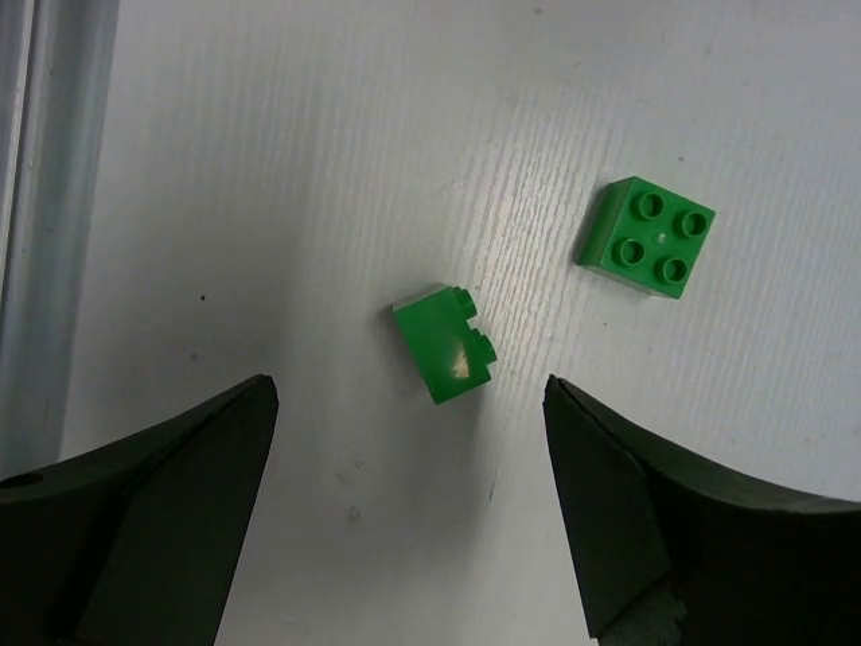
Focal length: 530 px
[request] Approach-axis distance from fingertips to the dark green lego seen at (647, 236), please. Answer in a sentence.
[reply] The axial distance from the jaws to the dark green lego seen at (647, 236) is 2.0 inches.
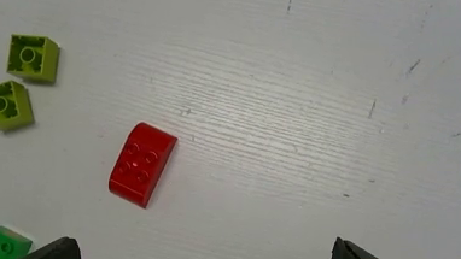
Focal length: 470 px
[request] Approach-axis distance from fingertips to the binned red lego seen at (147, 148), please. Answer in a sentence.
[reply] The axial distance from the jaws to the binned red lego seen at (147, 148) is 7.0 inches.
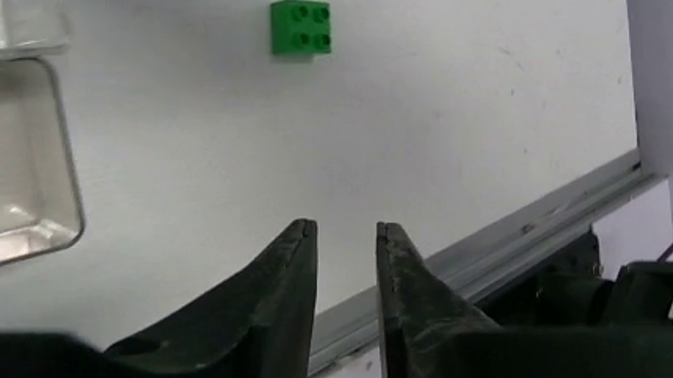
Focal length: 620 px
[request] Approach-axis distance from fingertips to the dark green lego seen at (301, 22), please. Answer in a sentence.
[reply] The axial distance from the jaws to the dark green lego seen at (301, 22) is 8.6 inches.
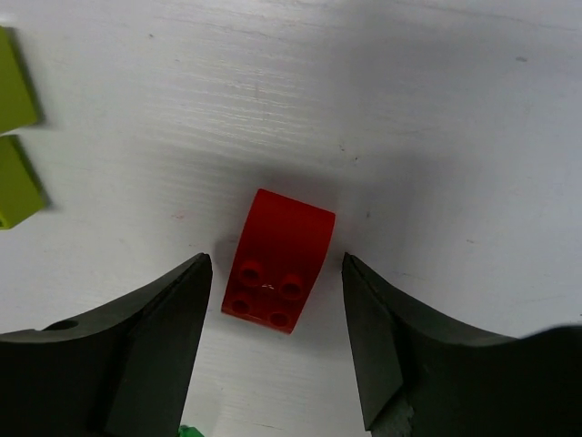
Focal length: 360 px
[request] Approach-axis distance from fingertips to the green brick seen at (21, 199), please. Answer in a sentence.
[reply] The axial distance from the jaws to the green brick seen at (21, 199) is 0.6 inches.
